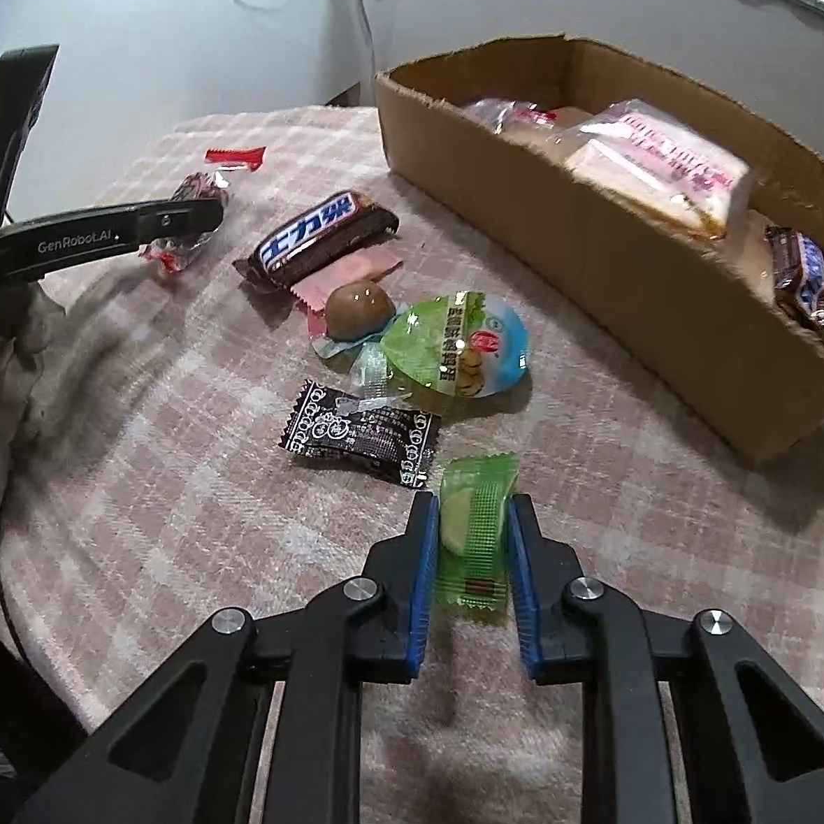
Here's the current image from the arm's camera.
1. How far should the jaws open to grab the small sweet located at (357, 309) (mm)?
27 millimeters
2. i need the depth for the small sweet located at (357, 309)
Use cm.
16.0 centimeters
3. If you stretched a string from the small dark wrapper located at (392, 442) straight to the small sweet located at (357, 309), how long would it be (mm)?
55 millimeters
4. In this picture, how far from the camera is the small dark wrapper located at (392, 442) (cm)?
14.1 centimeters
